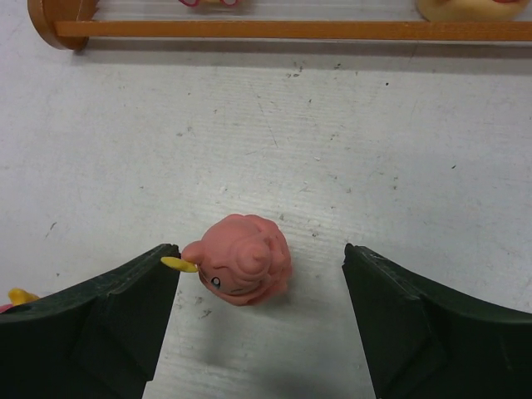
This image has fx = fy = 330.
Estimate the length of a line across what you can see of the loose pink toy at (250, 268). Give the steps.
True size: about 3.7 cm
Edge pixels: (215, 223), (271, 296)
Size in the image = sqrt((271 - 215)^2 + (296 - 223)^2) = 92 px
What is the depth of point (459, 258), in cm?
16.2
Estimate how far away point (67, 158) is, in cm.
21.4
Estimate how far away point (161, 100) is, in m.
0.213
